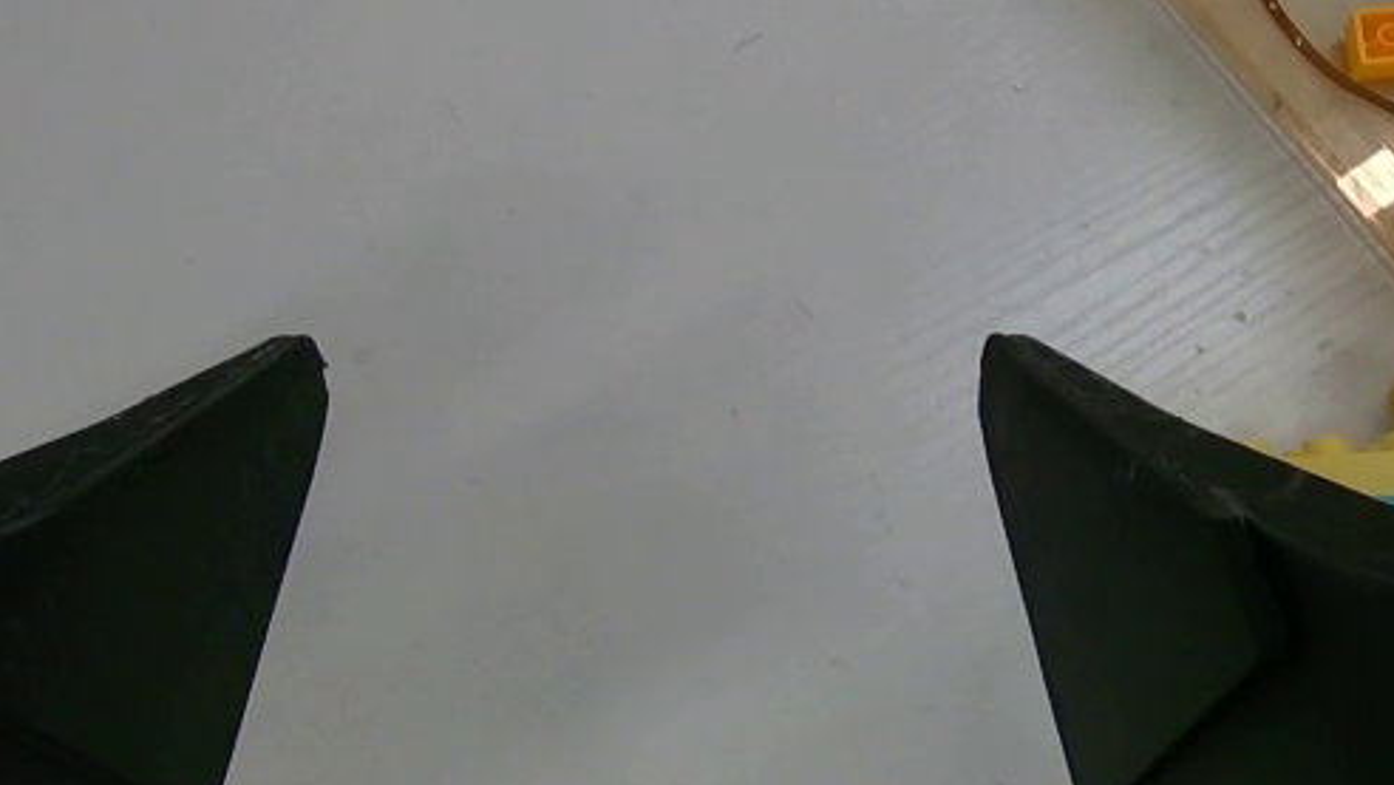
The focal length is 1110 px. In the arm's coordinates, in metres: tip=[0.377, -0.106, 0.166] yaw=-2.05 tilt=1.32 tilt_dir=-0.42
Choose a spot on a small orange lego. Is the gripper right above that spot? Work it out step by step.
Small orange lego: pixel (1386, 38)
Going straight down, the gripper lands at: (813, 539)
Error right in the image ~ 0.157 m
Error up in the image ~ 0.116 m
Image right, in the arm's axes = (cos(yaw), sin(yaw)) = (cos(-2.05), sin(-2.05)) = (-0.461, -0.887)
Image up, in the arm's axes = (-sin(yaw), cos(yaw)) = (0.887, -0.461)
Move = error right * image right + error up * image up = 0.157 * (-0.461, -0.887) + 0.116 * (0.887, -0.461) = (0.031, -0.193) m
Target = tip + move = (0.377, -0.106) + (0.031, -0.193) = (0.408, -0.299) m
Length of the move = sqrt(0.031**2 + (-0.193)**2) = 0.195 m
Lined up (within 0.02 m)? 0.195 >= 0.02, so no
